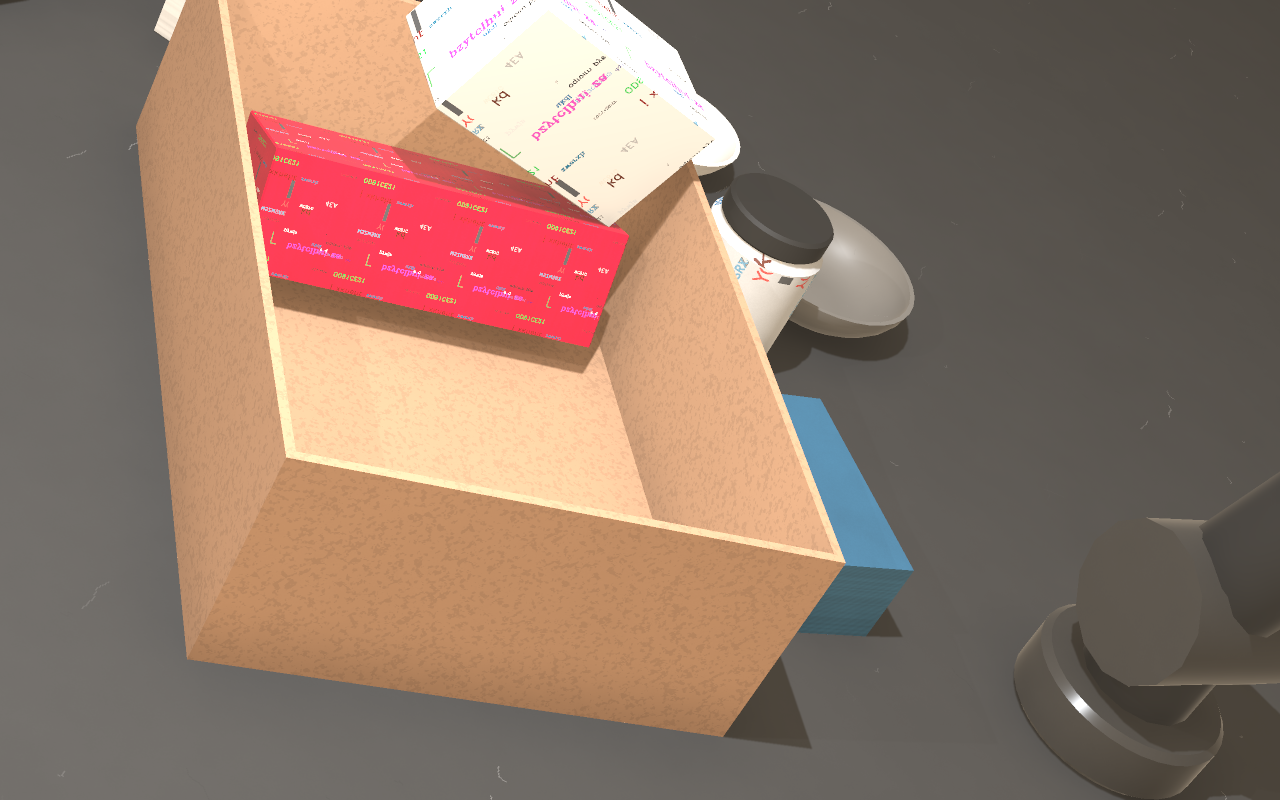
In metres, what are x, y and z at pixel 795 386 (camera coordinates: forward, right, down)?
(1.333, 0.090, -0.008)

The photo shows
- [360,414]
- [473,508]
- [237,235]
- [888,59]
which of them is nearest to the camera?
[473,508]

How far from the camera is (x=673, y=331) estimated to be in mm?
1192

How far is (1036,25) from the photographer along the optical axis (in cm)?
192.0

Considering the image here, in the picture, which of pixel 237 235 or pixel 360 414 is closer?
pixel 237 235

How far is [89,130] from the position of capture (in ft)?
3.97

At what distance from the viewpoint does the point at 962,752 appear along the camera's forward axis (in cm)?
114.8

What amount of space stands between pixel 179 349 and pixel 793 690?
338 millimetres

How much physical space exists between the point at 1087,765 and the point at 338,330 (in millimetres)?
441

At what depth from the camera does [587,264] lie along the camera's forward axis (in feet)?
3.94

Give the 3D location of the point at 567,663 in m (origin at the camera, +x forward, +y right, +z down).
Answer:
(1.016, -0.032, 0.116)

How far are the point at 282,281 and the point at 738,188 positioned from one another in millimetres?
256

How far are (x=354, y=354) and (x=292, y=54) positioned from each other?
0.17 metres

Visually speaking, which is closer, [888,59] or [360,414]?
[360,414]

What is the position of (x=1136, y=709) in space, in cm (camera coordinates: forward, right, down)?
(117.4, 25.3, 15.8)

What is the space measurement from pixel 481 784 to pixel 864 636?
274 mm

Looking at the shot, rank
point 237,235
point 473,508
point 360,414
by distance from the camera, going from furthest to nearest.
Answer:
point 360,414 > point 237,235 > point 473,508

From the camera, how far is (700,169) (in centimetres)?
142.6

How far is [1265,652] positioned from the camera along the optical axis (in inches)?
45.13

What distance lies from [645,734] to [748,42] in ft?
2.38

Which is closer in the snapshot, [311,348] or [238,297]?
[238,297]

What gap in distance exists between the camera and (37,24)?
1262 millimetres

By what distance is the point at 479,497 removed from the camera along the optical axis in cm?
93.4
